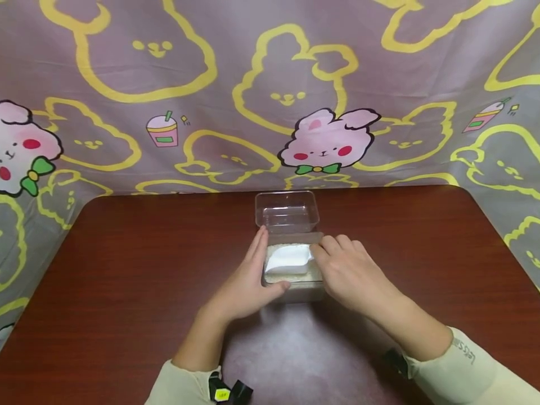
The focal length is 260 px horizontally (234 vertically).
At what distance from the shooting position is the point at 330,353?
0.453 meters

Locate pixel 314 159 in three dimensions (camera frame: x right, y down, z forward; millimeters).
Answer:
(94, -99, 556)

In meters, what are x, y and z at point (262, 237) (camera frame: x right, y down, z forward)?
(-0.012, 0.066, 0.452)

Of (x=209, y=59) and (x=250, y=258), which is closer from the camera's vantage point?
(x=209, y=59)

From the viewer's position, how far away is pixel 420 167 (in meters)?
0.629

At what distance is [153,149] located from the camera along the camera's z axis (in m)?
0.529

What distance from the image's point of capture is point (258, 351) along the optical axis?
45.5 centimetres

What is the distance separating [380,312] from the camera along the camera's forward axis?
322 mm

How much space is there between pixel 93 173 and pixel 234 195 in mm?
337

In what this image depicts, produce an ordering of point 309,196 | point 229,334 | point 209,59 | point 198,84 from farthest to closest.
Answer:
1. point 309,196
2. point 229,334
3. point 198,84
4. point 209,59

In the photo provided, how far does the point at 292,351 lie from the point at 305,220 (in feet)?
0.976

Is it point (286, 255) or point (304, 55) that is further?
point (286, 255)

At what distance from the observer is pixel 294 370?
434 millimetres

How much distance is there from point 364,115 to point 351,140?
6.1 cm

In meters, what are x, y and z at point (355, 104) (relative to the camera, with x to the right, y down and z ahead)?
(0.149, -0.189, 0.461)

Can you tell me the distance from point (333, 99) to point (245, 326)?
1.554 ft

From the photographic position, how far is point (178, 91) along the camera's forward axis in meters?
0.426

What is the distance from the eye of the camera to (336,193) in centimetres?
72.0

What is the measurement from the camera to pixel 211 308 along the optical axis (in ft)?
1.241

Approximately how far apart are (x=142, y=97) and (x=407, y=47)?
40.5 centimetres

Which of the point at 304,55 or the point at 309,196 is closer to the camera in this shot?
the point at 304,55

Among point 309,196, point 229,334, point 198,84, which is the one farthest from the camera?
point 309,196

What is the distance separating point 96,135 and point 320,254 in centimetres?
47.1
